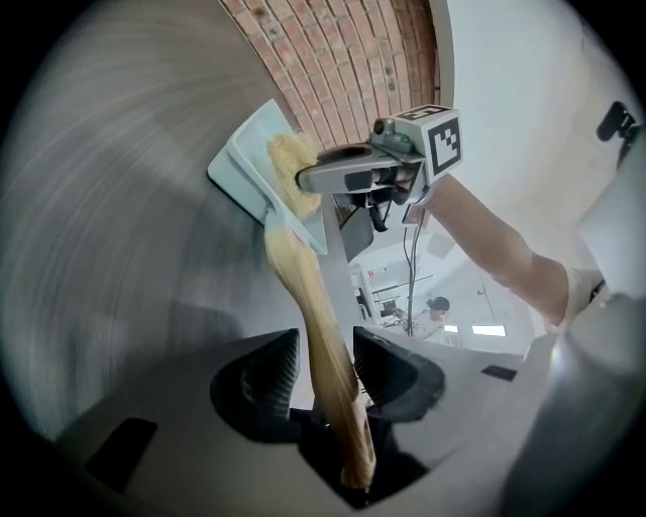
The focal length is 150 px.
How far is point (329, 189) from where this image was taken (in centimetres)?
15.1

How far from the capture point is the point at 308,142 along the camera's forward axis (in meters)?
0.134

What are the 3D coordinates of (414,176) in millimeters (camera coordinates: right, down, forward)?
(93, -84, 137)

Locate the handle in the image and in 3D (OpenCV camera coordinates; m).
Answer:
(317,313), at (-0.005, 0.035, 0.089)

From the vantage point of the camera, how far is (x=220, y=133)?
0.327 ft

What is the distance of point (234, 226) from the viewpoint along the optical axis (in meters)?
0.104

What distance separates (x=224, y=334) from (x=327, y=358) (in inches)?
2.40

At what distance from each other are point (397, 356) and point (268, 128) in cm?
31.0

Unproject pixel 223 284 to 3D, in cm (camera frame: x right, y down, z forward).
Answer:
(-6.2, 1.7, 8.2)

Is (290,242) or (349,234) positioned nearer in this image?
(290,242)

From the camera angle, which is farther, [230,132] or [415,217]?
[415,217]

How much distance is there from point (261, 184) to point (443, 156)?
0.595ft

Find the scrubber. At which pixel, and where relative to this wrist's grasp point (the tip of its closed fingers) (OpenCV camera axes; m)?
(287,168), offset (-0.045, -0.139, 0.025)

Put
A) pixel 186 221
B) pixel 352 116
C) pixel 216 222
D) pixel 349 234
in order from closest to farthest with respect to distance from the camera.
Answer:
pixel 186 221 → pixel 216 222 → pixel 352 116 → pixel 349 234

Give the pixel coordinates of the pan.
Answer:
(248,162)

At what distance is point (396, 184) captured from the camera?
0.526 ft

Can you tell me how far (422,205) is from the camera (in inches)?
8.26

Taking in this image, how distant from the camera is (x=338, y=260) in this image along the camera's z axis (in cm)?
47.0

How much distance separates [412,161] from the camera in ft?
0.405

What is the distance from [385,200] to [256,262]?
16.9 centimetres
